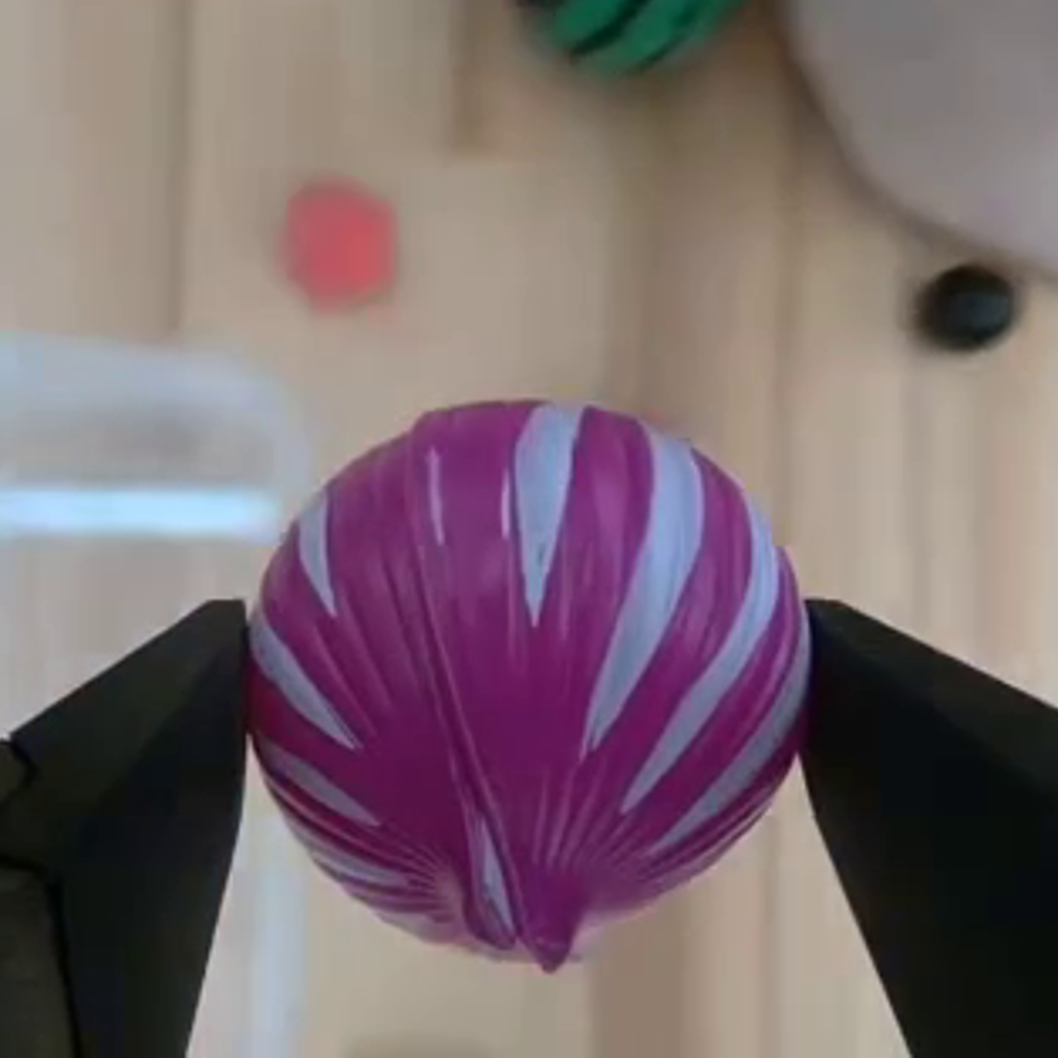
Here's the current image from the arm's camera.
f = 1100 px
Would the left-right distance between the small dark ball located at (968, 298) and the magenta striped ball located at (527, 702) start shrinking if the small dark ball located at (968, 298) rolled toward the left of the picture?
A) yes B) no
A

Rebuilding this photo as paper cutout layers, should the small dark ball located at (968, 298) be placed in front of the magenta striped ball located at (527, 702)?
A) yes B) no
B

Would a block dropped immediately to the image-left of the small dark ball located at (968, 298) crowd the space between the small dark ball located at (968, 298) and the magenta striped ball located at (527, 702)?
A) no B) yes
B

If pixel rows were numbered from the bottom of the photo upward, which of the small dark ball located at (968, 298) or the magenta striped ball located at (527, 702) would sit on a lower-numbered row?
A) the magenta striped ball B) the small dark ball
A

